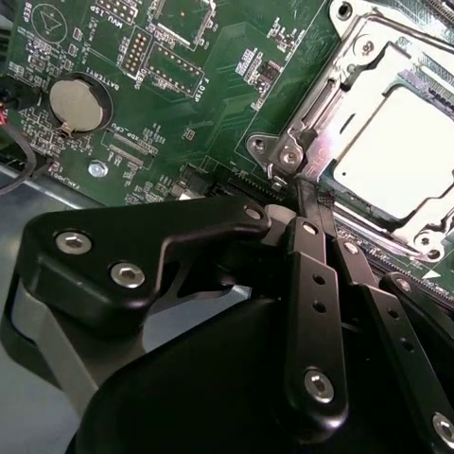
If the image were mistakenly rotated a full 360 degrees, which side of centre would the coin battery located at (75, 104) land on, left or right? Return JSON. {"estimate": "left"}
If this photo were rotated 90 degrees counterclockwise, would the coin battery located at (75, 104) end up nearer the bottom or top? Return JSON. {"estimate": "bottom"}
